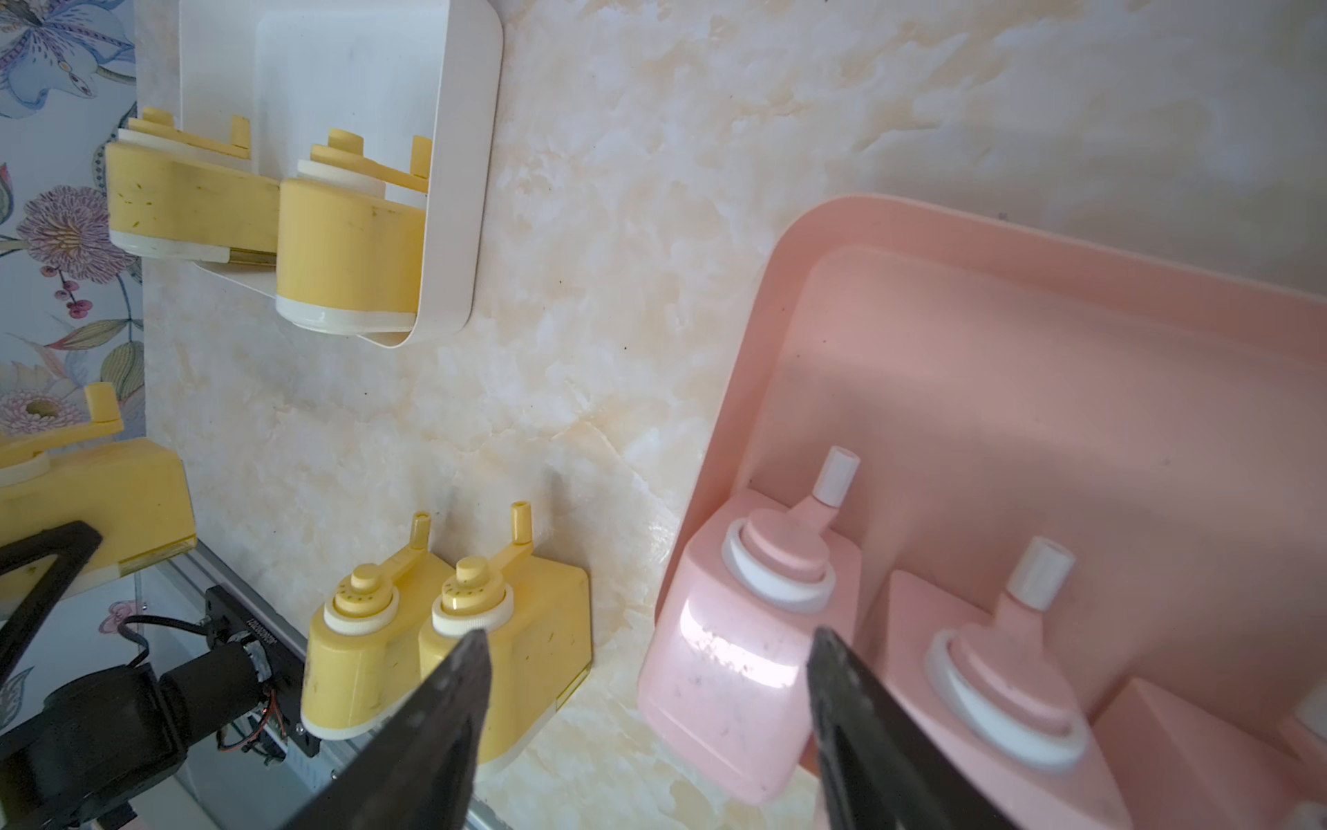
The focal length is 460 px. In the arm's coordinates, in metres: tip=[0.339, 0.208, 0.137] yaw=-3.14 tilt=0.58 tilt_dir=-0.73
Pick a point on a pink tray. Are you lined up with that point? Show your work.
Pink tray: at (1080, 393)
Going straight down, the gripper lands at: (726, 563)
Error right in the picture ≈ 0.100 m
Error up in the picture ≈ 0.048 m
Picture right, in the arm's axes = (cos(yaw), sin(yaw)) = (cos(-3.14), sin(-3.14)) = (-1.000, -0.002)
Picture up, in the arm's axes = (-sin(yaw), cos(yaw)) = (0.002, -1.000)
Move = error right × picture right + error up × picture up = 0.100 × (-1.000, -0.002) + 0.048 × (0.002, -1.000) = (-0.100, -0.048) m
New position = tip + move = (0.339, 0.208) + (-0.100, -0.048) = (0.239, 0.160) m
Length of the move = √((-0.100)² + (-0.048)²) = 0.111 m
Lined up (within 0.02 m)? 0.111 ≥ 0.02, so no
